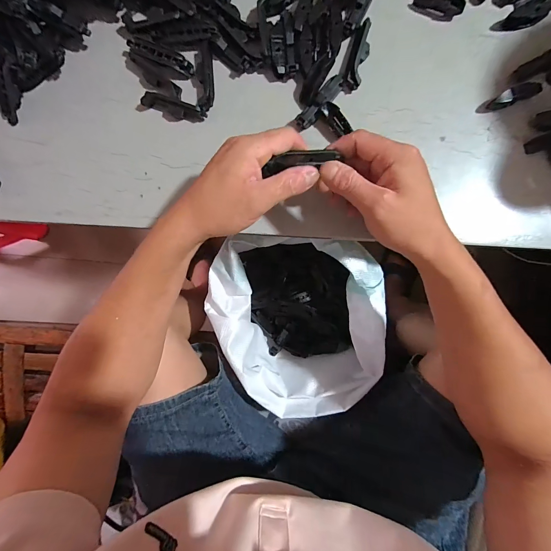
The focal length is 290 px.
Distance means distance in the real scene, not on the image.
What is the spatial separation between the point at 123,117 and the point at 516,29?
17.86 inches

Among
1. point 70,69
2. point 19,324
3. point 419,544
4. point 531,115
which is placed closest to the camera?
point 419,544

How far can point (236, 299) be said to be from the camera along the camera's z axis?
17.97 inches

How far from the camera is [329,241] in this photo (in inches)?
16.63

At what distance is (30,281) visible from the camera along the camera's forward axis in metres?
0.97

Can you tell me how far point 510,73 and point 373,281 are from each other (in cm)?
28.0

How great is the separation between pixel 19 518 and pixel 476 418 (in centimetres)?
38.8

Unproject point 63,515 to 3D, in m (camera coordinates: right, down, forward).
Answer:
(-0.150, 0.170, 0.204)

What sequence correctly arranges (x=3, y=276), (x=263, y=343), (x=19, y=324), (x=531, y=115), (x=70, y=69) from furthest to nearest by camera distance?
(x=3, y=276) > (x=19, y=324) > (x=263, y=343) > (x=70, y=69) > (x=531, y=115)

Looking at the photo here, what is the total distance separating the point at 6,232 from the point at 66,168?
782 millimetres

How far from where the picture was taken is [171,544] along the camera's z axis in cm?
21.6

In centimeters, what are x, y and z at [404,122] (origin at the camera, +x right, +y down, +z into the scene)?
(14.5, -17.2, 32.2)

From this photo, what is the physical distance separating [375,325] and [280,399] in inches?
7.95

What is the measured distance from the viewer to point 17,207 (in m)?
0.35

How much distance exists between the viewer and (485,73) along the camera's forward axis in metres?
0.32

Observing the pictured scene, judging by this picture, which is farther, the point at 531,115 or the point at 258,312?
the point at 258,312

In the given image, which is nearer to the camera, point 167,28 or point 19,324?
point 167,28

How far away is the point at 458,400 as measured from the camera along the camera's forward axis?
0.31 m

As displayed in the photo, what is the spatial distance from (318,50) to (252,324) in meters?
0.39

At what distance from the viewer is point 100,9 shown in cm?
32.7

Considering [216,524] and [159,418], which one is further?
[159,418]

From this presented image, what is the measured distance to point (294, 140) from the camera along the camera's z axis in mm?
257

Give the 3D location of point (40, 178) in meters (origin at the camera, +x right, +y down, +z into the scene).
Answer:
(-0.286, -0.118, 0.349)
